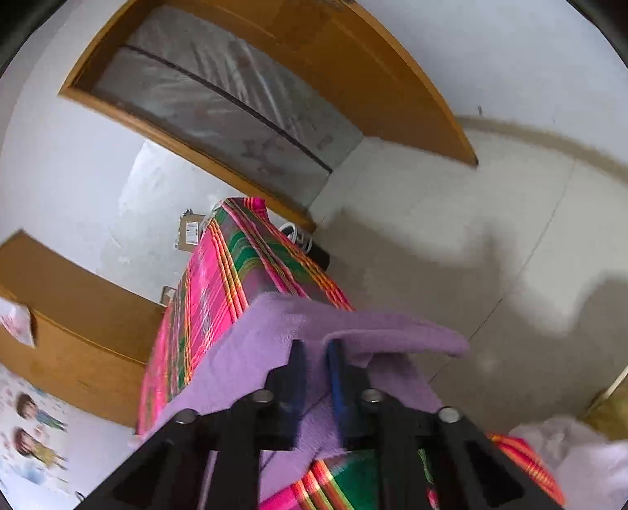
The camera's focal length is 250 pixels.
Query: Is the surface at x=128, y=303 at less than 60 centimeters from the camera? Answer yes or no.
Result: no
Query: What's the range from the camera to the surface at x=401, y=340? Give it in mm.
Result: around 131 millimeters
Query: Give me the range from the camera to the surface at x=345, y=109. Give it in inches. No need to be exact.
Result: around 59 inches
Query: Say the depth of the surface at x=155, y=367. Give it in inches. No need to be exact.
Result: around 21 inches
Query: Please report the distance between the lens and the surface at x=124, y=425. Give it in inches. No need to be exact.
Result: around 43 inches
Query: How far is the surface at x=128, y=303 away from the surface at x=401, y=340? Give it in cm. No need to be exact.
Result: around 170 centimeters
